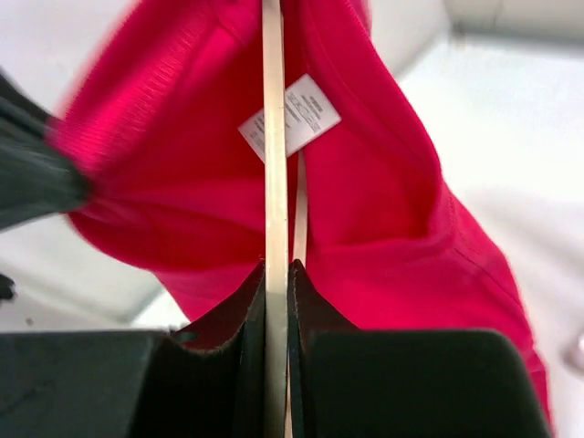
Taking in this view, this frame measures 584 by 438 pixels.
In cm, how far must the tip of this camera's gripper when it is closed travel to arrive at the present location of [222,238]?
3.1

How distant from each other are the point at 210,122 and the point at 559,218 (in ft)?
1.515

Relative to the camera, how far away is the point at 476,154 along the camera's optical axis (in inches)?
21.72

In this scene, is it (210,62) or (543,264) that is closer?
(210,62)

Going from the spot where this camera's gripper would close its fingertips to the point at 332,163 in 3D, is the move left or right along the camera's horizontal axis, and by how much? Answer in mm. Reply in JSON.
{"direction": "right", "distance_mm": 22}

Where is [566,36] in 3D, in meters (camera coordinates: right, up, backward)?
(0.438, 0.297, -0.575)

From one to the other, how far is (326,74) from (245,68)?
0.030m

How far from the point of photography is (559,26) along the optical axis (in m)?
0.573

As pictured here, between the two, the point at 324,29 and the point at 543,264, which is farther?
the point at 543,264

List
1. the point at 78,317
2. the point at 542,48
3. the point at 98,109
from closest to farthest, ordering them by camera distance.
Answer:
the point at 98,109 → the point at 78,317 → the point at 542,48

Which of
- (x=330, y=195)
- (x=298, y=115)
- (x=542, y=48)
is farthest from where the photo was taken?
(x=542, y=48)

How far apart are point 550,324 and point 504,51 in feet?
1.653

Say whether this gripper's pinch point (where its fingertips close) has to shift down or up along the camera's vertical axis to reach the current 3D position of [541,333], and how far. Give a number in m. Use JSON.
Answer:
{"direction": "down", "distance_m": 0.100}

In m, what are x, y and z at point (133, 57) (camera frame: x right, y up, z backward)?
(-0.048, 0.050, -0.108)

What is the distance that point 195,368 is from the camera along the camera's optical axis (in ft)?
0.135

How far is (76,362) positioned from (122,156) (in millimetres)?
95

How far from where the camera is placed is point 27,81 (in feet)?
1.781

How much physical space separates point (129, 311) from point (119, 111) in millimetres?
829

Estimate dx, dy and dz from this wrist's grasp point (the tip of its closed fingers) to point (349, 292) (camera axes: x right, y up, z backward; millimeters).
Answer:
(34, -18, -40)

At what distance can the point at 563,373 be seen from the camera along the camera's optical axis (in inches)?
13.85

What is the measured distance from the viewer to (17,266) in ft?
2.227

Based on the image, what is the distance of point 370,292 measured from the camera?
0.189 metres

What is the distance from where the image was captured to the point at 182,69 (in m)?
0.111

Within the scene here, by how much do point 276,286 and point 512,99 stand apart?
0.620 metres

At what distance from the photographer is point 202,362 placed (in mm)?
43

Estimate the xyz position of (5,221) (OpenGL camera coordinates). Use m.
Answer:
(-0.104, 0.000, -0.128)

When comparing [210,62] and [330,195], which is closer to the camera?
[210,62]
